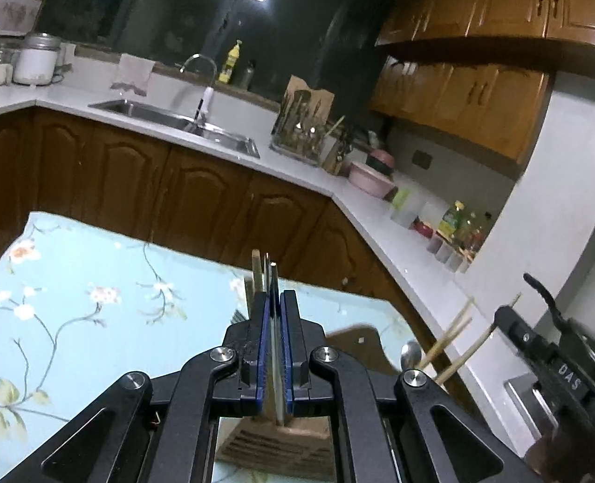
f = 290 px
> For this image, determine the depth of pixel (285, 131). Reply in plain English.
Its depth is about 143.1 cm.
> Which object lies further away from the lens, pixel (83, 211) or pixel (497, 379)? Reply in plain English.
Pixel (83, 211), it's more distant.
> Estimate how far from the lens pixel (351, 282) is. Reply in plain English.
95.3 cm.
> depth from camera for pixel (252, 464)
Reply in plain English.
That's 22.0 cm.
> Tell me how far into the scene pixel (34, 156) sits, measured from the camera. Reply in plain English.
About 84.1 cm.
> Length of the straight line joining pixel (427, 188) and pixel (351, 282)? Reply in plain English.
Looks like 83.8 cm.
> How far does pixel (427, 188) lie from the point of view of this shot? Reply in plain English.
Pixel (427, 188) sits about 144.4 cm away.
